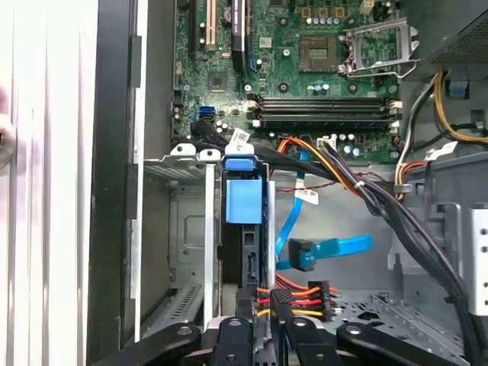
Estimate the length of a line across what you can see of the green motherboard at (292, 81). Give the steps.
True size: about 24.1 cm
Edge pixels: (174, 81), (396, 81)
Size in the image = 396 - 174 = 222 px
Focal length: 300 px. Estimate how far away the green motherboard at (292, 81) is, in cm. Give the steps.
Depth = focal length * true size / size in the image = 300 * 24.1 / 222 = 32.6 cm
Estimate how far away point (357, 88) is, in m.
0.33
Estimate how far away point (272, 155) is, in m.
0.26
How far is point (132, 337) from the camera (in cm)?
17.0
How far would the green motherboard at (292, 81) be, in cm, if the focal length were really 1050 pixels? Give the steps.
Depth = focal length * true size / size in the image = 1050 * 24.1 / 222 = 114.0 cm
